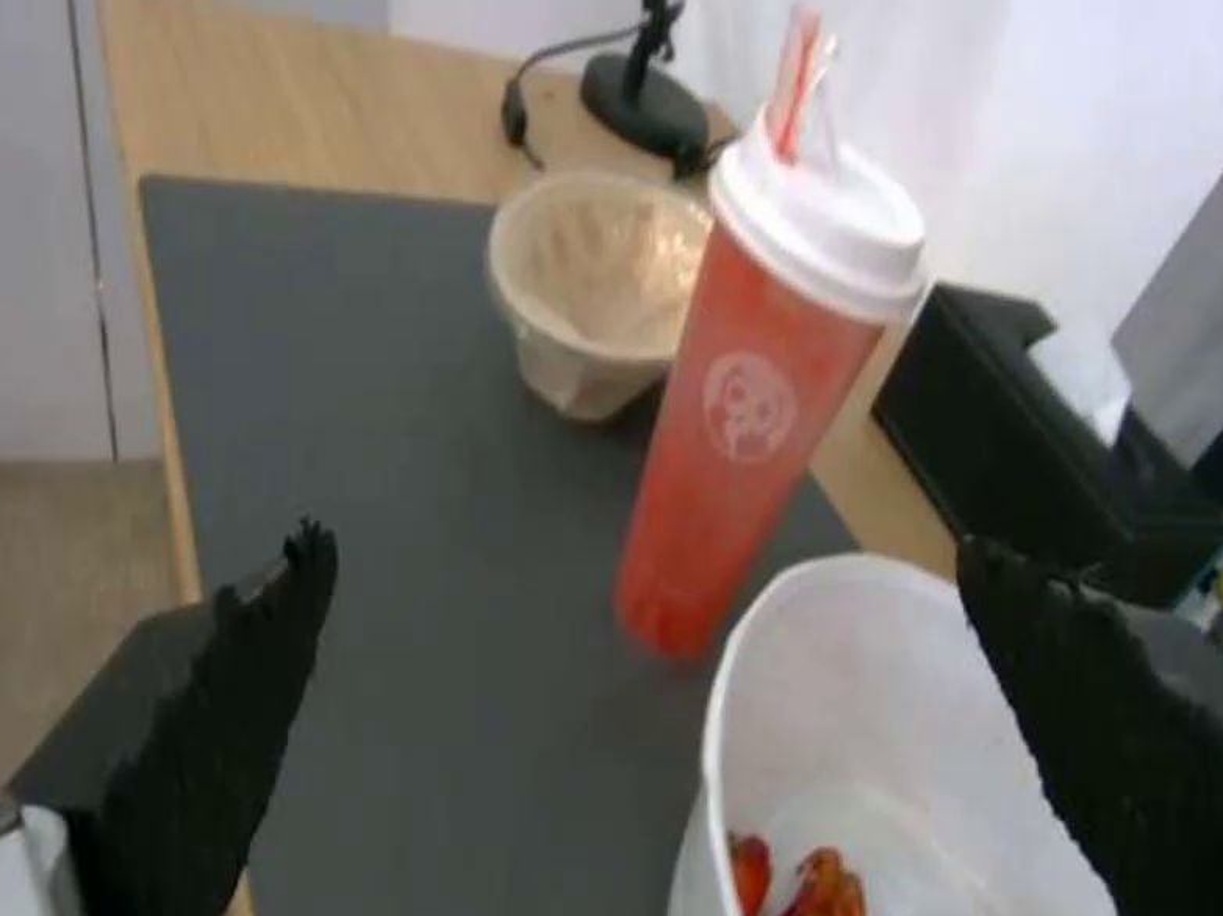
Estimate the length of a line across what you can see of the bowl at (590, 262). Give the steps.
Physical size ~ 15.0 cm
Endpoints: (550, 405), (615, 175)
Apparent size = sqrt((615 - 550)**2 + (405 - 175)**2) = 239 px
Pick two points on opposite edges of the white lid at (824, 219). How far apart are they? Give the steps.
Physical size ~ 8.3 cm
Endpoints: (716, 165), (922, 268)
Apparent size = sqrt((922 - 716)**2 + (268 - 165)**2) = 230 px
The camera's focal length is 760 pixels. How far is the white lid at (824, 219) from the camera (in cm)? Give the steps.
Distance from the camera = focal length * physical size / apparent size = 760 * 8.3 / 230 = 27.4 cm
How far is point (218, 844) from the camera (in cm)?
8.6
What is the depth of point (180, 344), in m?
0.41
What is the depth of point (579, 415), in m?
0.48
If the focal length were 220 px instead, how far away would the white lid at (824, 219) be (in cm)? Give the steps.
Distance from the camera = focal length * physical size / apparent size = 220 * 8.3 / 230 = 7.9 cm
